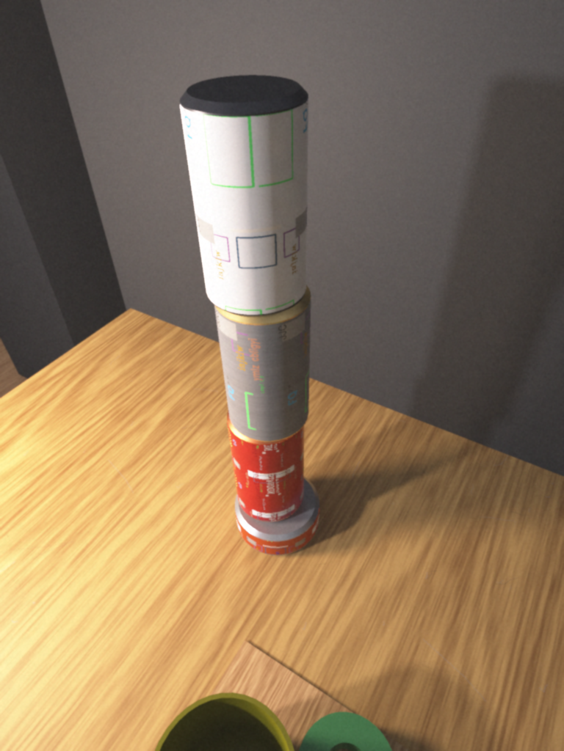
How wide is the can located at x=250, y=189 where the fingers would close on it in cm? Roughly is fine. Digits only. 6
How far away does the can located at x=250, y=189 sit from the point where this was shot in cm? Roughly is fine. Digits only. 26
